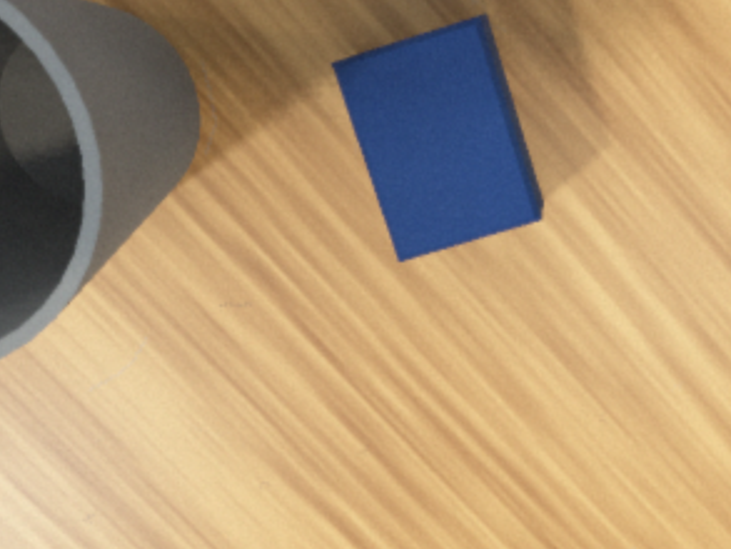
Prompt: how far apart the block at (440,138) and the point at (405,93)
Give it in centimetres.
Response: around 1.3 cm

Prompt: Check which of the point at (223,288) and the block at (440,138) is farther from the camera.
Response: the point at (223,288)

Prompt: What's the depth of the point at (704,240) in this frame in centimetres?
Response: around 32.1 cm

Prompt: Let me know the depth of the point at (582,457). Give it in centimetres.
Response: around 33.8 cm

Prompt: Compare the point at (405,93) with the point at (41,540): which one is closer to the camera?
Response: the point at (405,93)

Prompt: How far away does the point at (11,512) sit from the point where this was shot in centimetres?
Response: around 36.5 cm

